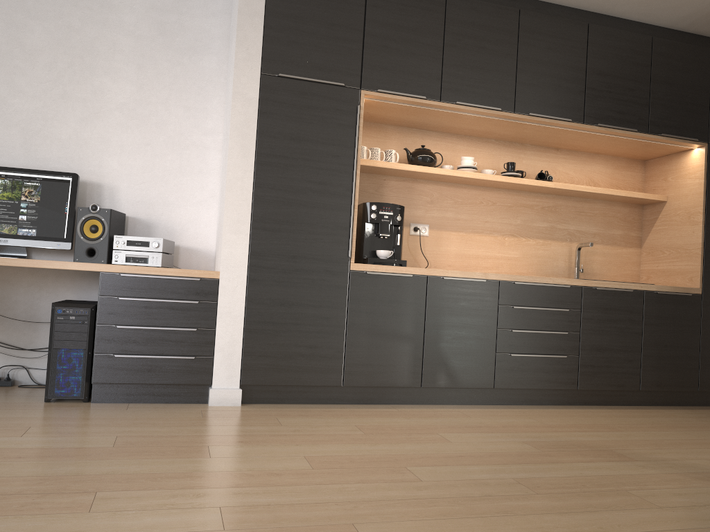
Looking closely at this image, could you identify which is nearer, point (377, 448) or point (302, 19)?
point (377, 448)

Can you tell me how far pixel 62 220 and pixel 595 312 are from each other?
3432 millimetres

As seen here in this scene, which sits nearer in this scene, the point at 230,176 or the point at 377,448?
the point at 377,448

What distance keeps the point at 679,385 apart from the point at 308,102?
10.5 ft

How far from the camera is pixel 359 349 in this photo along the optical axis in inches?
145

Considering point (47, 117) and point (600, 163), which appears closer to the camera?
point (47, 117)

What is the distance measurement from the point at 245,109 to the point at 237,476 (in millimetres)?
2110

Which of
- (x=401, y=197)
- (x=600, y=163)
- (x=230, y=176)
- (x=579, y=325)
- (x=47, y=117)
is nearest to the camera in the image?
(x=230, y=176)

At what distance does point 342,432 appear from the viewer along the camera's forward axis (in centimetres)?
297

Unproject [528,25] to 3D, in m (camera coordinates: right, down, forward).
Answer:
(1.14, -1.58, 4.03)

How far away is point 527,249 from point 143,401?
2923 millimetres

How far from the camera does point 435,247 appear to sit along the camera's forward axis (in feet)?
14.6

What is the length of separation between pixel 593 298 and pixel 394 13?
2258mm

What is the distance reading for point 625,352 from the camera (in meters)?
4.20

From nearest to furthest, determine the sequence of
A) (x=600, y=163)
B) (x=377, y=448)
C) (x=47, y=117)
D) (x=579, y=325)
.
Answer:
1. (x=377, y=448)
2. (x=47, y=117)
3. (x=579, y=325)
4. (x=600, y=163)

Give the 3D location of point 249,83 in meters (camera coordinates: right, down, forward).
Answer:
(-0.60, -1.04, 3.51)

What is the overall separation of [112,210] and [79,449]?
161 cm

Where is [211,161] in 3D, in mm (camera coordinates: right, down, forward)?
(-943, -684, 4030)

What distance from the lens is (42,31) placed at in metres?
3.76

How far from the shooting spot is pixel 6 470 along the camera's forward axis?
2.12 meters

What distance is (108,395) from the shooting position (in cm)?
332

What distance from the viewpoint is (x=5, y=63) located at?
146 inches

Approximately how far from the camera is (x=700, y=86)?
4422 mm
